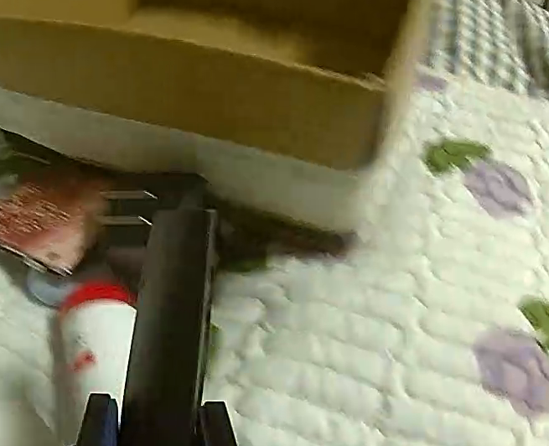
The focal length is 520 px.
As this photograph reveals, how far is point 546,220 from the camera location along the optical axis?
0.276m

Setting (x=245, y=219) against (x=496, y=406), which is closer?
(x=496, y=406)

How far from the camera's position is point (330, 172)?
0.203 meters

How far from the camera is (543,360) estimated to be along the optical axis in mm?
218

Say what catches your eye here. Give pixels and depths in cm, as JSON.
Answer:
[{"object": "red packet", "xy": [38, 214], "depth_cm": 23.8}, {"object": "red cap", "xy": [97, 292], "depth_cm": 21.3}, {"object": "open cardboard box", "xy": [181, 85], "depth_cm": 19.2}, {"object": "flat black slab", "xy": [161, 412], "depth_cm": 10.4}]

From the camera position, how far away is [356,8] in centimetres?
33.6

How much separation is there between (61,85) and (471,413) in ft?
0.751

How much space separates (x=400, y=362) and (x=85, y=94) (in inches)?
7.01

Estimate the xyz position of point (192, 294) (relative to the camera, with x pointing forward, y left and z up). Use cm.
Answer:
(12.1, 1.9, -1.7)

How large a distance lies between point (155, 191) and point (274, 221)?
0.200 ft

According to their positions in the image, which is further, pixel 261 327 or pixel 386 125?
pixel 261 327

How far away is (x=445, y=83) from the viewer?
0.340m

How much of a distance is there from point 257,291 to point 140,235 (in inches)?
2.55

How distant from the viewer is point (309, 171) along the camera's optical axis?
0.206m

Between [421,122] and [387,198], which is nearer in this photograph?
[387,198]

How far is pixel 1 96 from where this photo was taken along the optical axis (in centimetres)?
23.7

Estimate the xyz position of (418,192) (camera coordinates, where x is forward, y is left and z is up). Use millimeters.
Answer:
(278, -80, 18)

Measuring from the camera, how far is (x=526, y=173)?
0.294m
